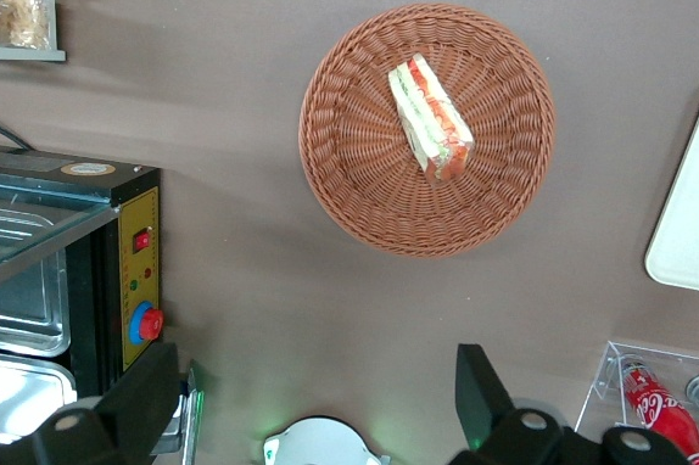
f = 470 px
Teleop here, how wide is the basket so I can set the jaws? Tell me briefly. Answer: Close to 29.3 cm.
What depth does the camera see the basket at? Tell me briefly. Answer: Roughly 61.1 cm.
